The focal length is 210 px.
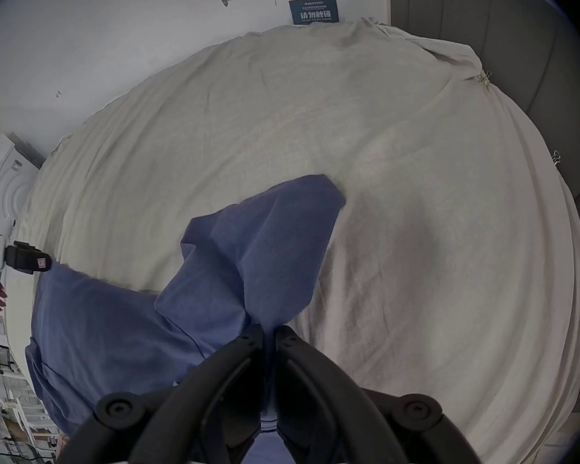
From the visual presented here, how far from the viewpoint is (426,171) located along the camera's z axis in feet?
0.533

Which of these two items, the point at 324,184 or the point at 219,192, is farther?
the point at 219,192

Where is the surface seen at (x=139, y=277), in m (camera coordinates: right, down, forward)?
(-0.159, 0.048, 0.175)

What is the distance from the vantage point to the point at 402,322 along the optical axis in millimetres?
127

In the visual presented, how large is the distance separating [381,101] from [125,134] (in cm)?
47.0

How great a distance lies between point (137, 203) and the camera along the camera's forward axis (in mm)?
214

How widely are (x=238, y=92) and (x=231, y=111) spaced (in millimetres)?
60

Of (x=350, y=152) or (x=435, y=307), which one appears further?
(x=350, y=152)

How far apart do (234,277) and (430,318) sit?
153 millimetres

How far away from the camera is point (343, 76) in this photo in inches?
9.64

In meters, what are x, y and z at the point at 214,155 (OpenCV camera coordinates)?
(-0.086, -0.089, 0.217)

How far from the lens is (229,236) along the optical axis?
16.2 cm

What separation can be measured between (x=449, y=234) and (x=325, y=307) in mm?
120

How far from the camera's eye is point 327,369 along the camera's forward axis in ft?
0.212

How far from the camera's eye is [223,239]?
16.4cm

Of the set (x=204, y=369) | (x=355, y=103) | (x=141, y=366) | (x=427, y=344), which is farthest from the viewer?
(x=355, y=103)

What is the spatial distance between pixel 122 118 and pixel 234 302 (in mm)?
590

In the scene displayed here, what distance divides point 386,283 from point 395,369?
0.065 m

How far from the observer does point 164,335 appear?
0.153 metres

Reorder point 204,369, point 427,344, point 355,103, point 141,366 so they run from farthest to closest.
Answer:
point 355,103 → point 141,366 → point 427,344 → point 204,369

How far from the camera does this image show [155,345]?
5.89 inches

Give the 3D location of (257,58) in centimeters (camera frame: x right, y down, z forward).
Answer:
(-6.2, -37.9, 34.1)

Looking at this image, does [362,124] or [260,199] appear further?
[362,124]
